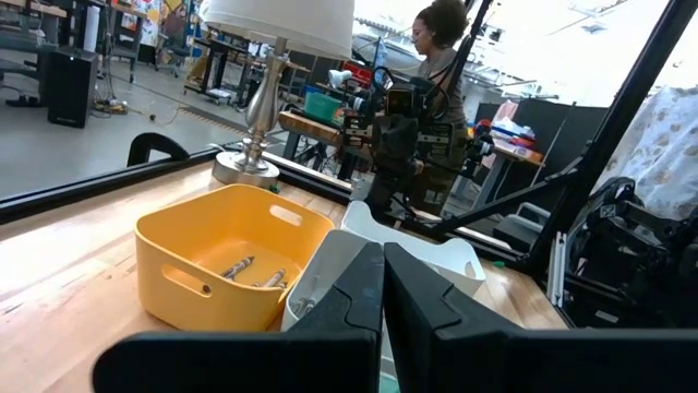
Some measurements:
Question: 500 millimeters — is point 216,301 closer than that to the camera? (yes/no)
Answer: Yes

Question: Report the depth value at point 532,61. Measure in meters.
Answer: 4.459 meters

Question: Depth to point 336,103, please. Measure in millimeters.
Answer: 2094 millimeters

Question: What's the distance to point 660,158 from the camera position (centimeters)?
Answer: 215.7 centimeters

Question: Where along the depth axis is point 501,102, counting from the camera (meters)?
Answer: 4.662 meters

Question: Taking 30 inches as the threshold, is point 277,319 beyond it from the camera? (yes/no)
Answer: No

